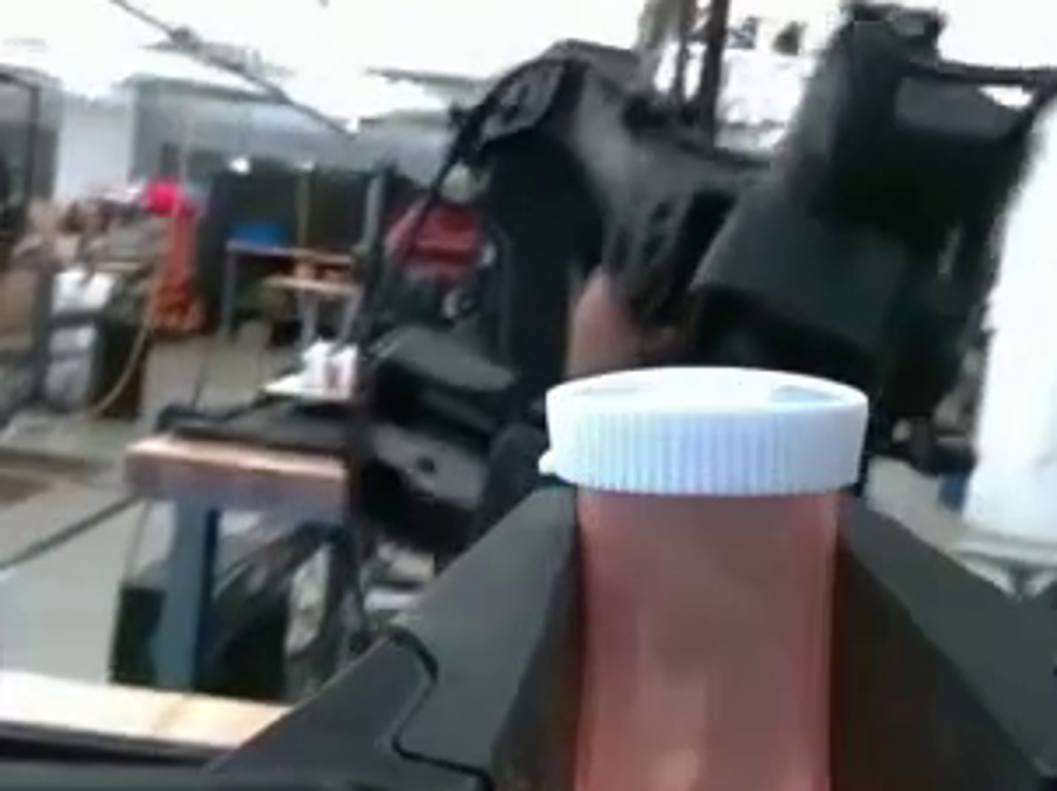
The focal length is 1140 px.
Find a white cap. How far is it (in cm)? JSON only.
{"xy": [705, 428], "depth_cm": 9.0}
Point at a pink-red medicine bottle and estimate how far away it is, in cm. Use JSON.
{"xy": [705, 733], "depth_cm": 9.1}
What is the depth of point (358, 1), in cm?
509.5
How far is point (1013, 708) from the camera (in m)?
0.066
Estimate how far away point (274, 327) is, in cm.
515.8
